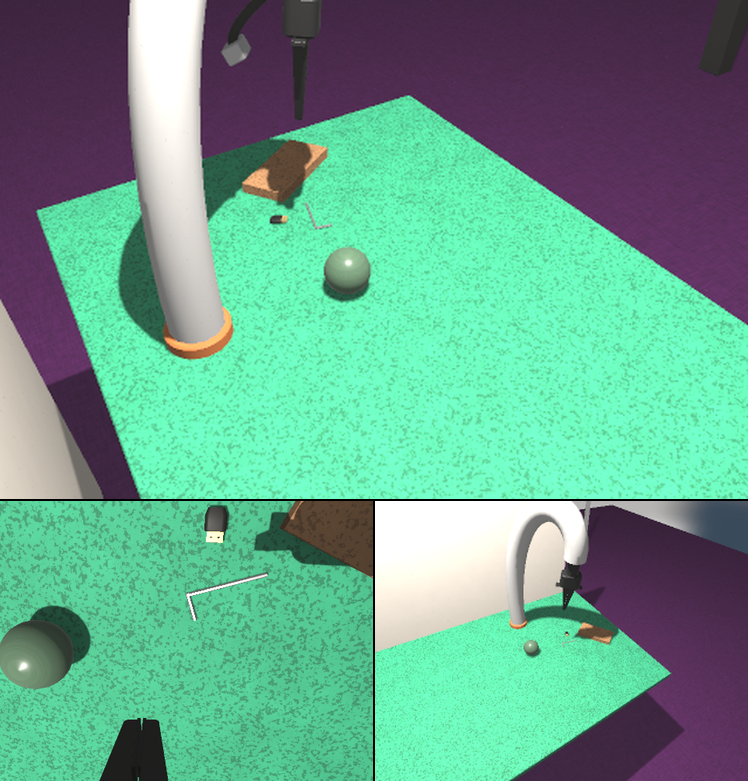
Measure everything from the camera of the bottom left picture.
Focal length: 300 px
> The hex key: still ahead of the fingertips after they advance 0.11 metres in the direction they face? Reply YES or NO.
YES.
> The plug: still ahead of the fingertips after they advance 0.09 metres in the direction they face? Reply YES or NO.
YES.
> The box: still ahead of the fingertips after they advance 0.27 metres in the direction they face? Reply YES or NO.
NO.
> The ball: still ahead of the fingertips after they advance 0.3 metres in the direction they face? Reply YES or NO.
NO.
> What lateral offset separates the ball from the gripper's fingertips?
Left: 0.109 metres.
